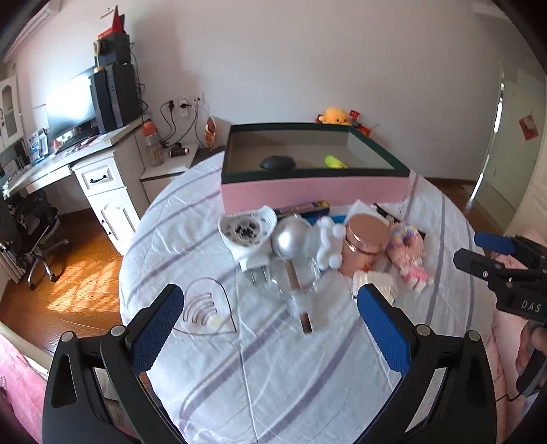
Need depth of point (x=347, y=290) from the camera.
Its depth is about 188mm.

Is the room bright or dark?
The room is brightly lit.

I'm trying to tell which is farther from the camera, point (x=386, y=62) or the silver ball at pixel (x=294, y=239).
Point (x=386, y=62).

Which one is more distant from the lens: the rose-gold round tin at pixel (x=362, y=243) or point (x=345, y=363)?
The rose-gold round tin at pixel (x=362, y=243) is the more distant one.

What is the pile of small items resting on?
The pile is on a table with a pale, wood-patterned top.

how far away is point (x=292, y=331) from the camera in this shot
It's roughly 159mm from the lens.

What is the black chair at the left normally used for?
It is normally used for sitting on, such as when working at a desk.

